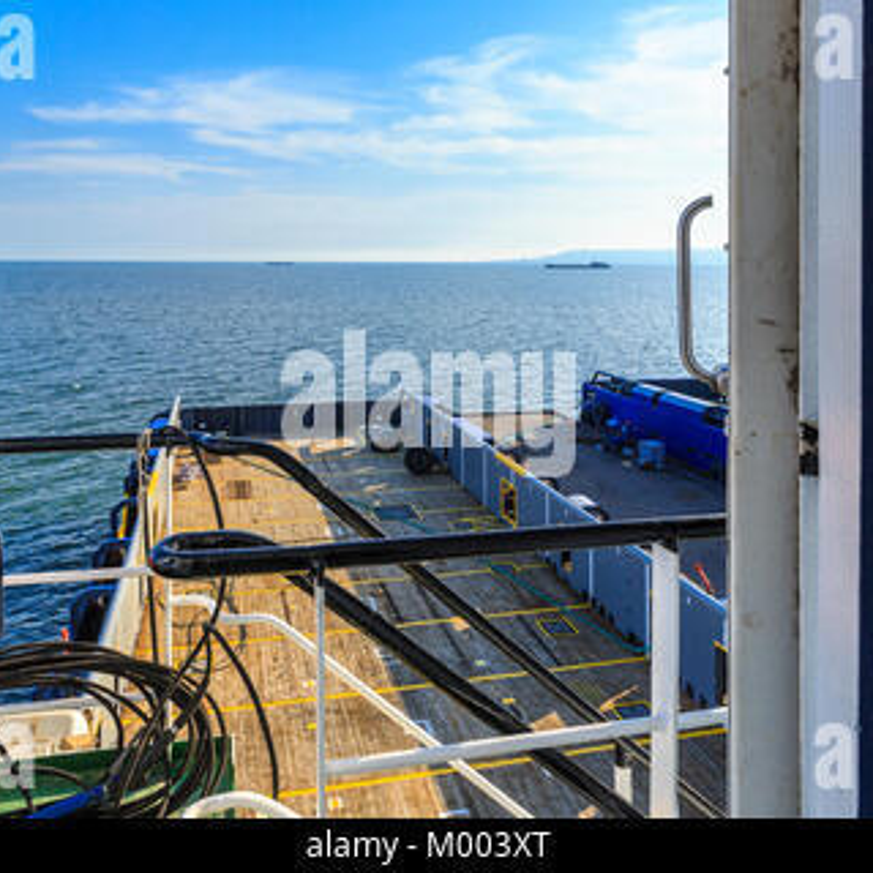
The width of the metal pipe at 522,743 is 0.04 meters.
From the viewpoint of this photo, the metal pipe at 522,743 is 2.72 meters away.
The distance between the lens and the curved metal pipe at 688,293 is 2.40 meters.
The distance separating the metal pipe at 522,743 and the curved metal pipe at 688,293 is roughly 1.04 meters.
